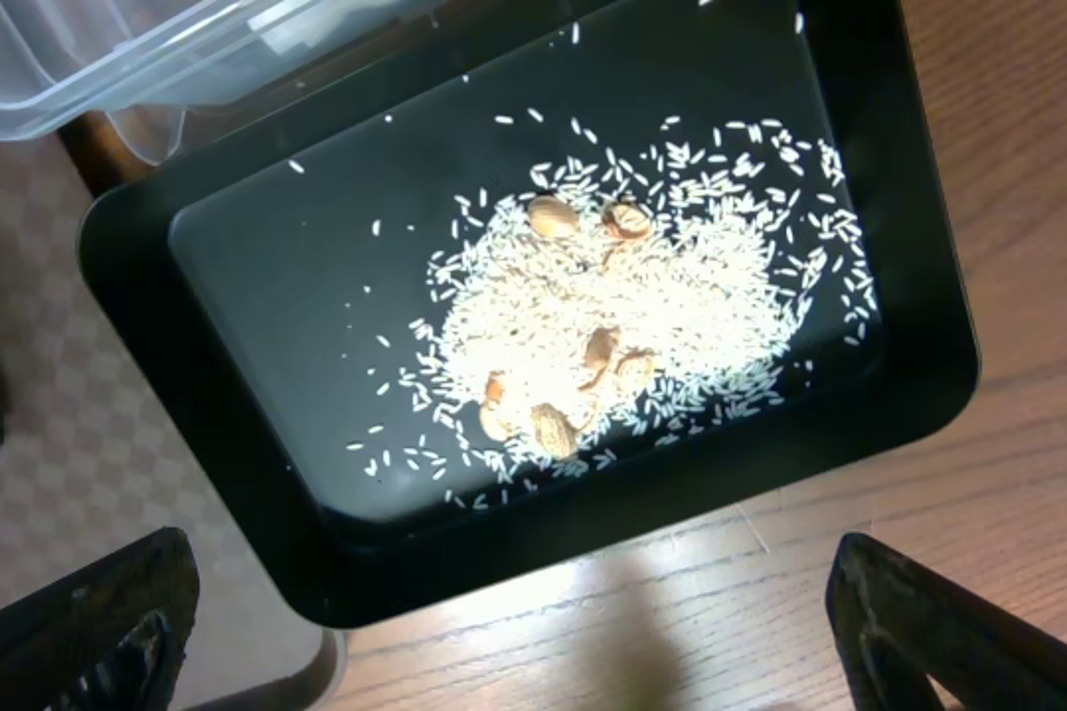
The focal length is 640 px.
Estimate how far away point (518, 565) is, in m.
0.25
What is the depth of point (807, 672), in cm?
30.8
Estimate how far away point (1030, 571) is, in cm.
28.5
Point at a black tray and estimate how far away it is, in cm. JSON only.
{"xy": [366, 552], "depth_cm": 29.1}
